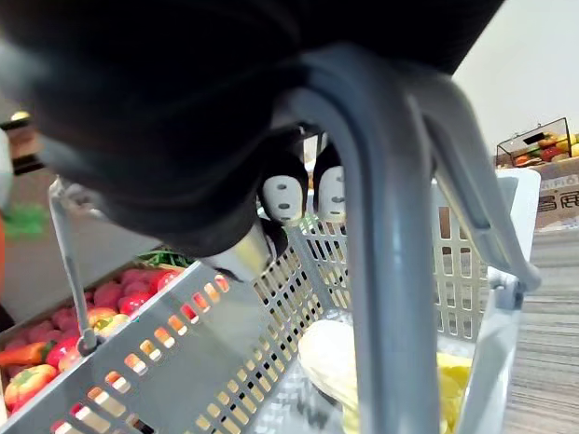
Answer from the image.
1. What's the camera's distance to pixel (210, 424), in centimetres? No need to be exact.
Pixel (210, 424) sits about 26 cm away.
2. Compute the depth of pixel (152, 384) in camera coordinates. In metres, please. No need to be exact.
Depth: 0.23 m.
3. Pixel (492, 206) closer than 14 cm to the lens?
Yes.
